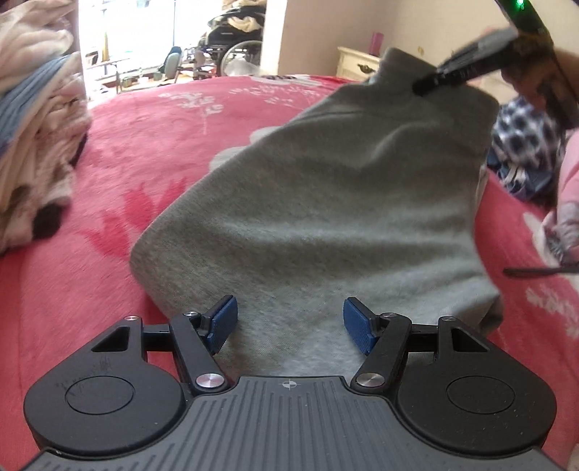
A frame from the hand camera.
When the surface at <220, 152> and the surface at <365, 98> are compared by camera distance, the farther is the surface at <220, 152>.
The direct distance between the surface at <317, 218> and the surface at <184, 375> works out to 15.8 cm.
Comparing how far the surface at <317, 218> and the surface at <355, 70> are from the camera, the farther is the surface at <355, 70>.
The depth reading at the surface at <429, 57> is 126.3 cm.
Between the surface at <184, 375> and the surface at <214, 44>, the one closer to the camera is the surface at <184, 375>.
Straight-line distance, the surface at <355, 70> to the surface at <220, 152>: 143.2 cm.
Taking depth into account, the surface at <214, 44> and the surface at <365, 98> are 190.1 cm apart.
